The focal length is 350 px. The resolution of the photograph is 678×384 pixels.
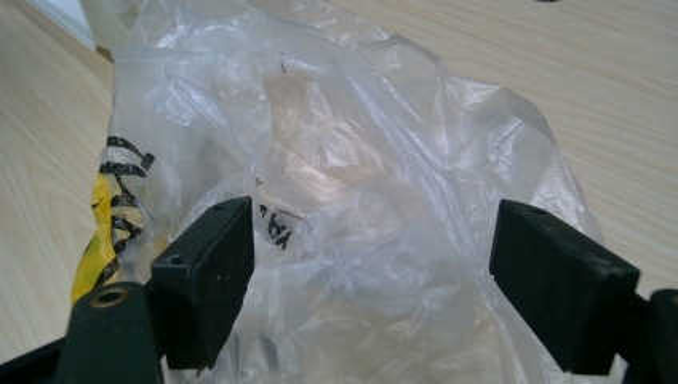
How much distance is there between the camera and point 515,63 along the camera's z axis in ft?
0.941

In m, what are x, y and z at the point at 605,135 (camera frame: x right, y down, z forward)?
(0.183, -0.039, 0.237)

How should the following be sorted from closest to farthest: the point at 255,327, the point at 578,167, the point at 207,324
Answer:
the point at 207,324
the point at 255,327
the point at 578,167

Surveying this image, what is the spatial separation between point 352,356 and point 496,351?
0.219ft

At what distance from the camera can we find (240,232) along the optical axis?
0.087m

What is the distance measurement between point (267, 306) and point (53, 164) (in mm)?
220

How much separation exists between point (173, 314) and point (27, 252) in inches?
8.71

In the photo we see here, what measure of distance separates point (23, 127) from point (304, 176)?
25.1 cm

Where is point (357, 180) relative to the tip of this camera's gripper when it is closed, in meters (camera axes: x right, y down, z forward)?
(0.002, -0.014, 0.095)

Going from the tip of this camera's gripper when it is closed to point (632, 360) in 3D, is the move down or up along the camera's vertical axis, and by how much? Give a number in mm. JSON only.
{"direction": "down", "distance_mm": 25}

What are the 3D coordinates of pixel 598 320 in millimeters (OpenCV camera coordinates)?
(50, 25, 67)

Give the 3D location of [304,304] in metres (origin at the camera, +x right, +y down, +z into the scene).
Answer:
(-0.015, 0.051, 0.157)

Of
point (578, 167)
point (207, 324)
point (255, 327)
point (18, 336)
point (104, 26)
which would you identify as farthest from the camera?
point (104, 26)

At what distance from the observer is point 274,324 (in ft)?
0.494

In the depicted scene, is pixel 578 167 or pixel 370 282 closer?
pixel 370 282

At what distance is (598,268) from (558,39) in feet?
1.027

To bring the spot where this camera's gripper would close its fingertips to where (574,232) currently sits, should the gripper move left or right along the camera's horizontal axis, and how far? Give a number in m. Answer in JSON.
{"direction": "right", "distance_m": 0.046}

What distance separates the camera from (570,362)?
0.072 metres

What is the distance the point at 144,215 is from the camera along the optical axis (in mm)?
155

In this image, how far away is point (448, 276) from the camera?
0.551 ft

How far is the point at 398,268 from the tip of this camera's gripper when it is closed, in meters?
0.067

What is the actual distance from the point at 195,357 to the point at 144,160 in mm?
134

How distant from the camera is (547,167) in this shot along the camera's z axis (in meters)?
0.184

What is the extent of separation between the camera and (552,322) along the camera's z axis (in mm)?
76

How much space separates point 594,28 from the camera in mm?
306

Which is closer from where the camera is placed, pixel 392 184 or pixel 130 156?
pixel 130 156

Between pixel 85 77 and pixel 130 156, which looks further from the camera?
pixel 85 77
